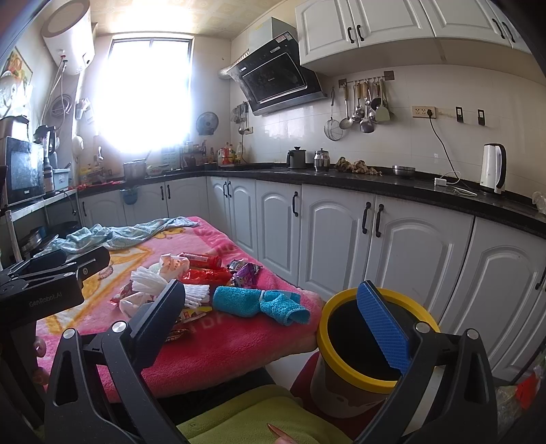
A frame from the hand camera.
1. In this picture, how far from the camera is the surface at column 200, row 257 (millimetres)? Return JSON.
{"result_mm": 416}
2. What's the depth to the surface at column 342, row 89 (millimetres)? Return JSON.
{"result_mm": 1216}
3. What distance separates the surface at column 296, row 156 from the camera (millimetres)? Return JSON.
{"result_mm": 1560}
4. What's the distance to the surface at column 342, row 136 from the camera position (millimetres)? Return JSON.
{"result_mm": 1343}
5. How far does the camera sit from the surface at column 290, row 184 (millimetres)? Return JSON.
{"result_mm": 1073}
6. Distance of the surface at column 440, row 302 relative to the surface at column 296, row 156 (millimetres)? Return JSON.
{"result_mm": 1370}
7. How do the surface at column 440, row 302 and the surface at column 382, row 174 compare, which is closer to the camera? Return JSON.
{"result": "surface at column 440, row 302"}
